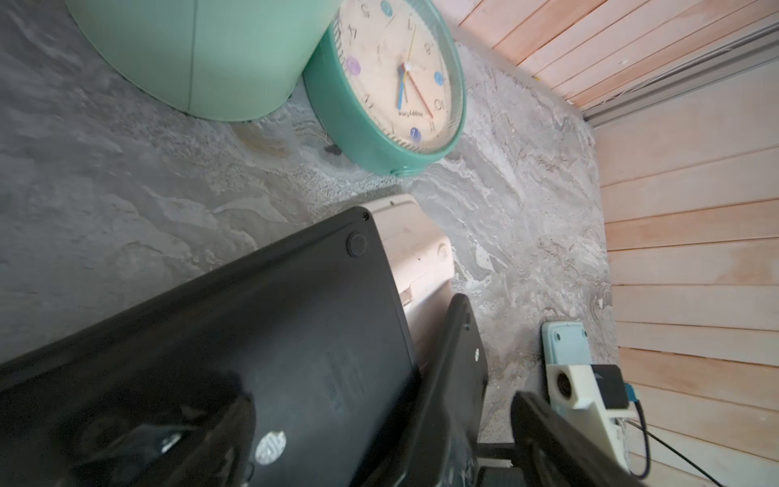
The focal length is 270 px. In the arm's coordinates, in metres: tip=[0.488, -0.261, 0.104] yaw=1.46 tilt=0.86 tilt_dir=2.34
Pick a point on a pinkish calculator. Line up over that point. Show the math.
Pinkish calculator: pixel (416, 244)
Spot straight below the gripper: (336, 379)
Error right in the image ≈ 0.066 m
Error up in the image ≈ 0.066 m
Image right, in the arm's axes = (cos(yaw), sin(yaw)) = (cos(1.46), sin(1.46)) = (0.111, 0.994)
Image up, in the arm's axes = (-sin(yaw), cos(yaw)) = (-0.994, 0.111)
Move = error right · image right + error up · image up = 0.066 · (0.111, 0.994) + 0.066 · (-0.994, 0.111) = (-0.058, 0.073) m
New position = tip + move = (0.488, -0.261) + (-0.058, 0.073) = (0.430, -0.188) m
Length of the move = √((-0.058)² + 0.073²) = 0.093 m
Lined up already (within 0.02 m)? 0.093 ≥ 0.02, so no
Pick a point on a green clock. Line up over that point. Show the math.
Green clock: pixel (401, 76)
Spot straight below the gripper: (336, 379)
Error right in the image ≈ 0.045 m
Error up in the image ≈ 0.167 m
Image right, in the arm's axes = (cos(yaw), sin(yaw)) = (cos(1.46), sin(1.46)) = (0.111, 0.994)
Image up, in the arm's axes = (-sin(yaw), cos(yaw)) = (-0.994, 0.111)
Move = error right · image right + error up · image up = 0.045 · (0.111, 0.994) + 0.167 · (-0.994, 0.111) = (-0.161, 0.063) m
New position = tip + move = (0.488, -0.261) + (-0.161, 0.063) = (0.327, -0.198) m
Length of the move = √((-0.161)² + 0.063²) = 0.173 m
Lined up already (within 0.02 m)? 0.173 ≥ 0.02, so no
